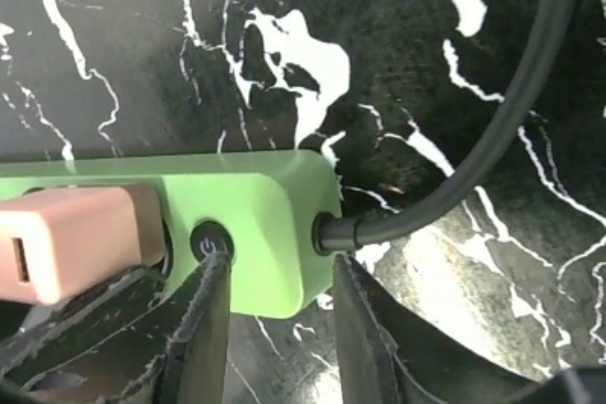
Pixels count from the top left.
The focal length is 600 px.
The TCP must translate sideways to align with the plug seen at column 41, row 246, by 6.1 centimetres left.
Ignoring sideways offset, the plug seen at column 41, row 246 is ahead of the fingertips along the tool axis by 0.6 centimetres.
